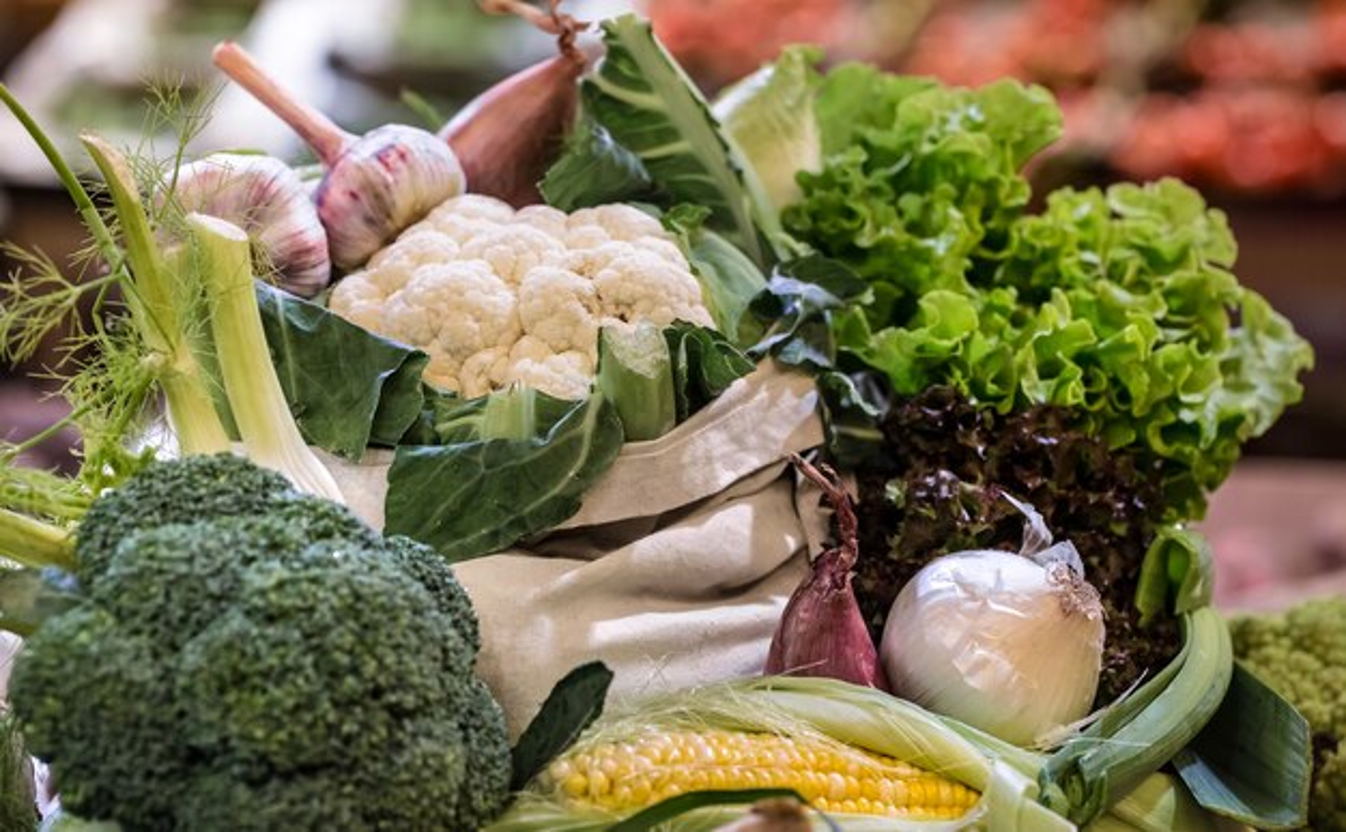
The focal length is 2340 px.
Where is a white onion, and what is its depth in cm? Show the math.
Location: (998, 641)
Edges: (884, 635), (1101, 646)
Span in the image = √((1101 − 884)² + (646 − 635)²) = 217 px
Real span ≈ 8.0 cm
Depth = focal length × real span ÷ span in the image = 2340 × 8.0 ÷ 217 = 86.3 cm
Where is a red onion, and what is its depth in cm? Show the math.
Location: (828, 607)
Edges: (826, 676), (828, 467)
Span in the image = √((828 − 826)² + (676 − 467)²) = 209 px
Real span ≈ 7.6 cm
Depth = focal length × real span ÷ span in the image = 2340 × 7.6 ÷ 209 = 85.1 cm
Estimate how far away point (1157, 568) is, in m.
0.964
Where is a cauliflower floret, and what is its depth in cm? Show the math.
Location: (519, 293)
Edges: (330, 302), (695, 280)
Span in the image = √((695 − 330)² + (302 − 280)²) = 366 px
Real span ≈ 14.4 cm
Depth = focal length × real span ÷ span in the image = 2340 × 14.4 ÷ 366 = 92.1 cm
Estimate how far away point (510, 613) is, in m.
0.843
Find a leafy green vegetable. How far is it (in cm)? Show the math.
Location: (1039, 278)
Edges: (824, 145), (1271, 420)
Span in the image = √((1271 − 824)² + (420 − 145)²) = 525 px
Real span ≈ 23.4 cm
Depth = focal length × real span ÷ span in the image = 2340 × 23.4 ÷ 525 = 104.3 cm
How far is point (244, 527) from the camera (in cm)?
75.6
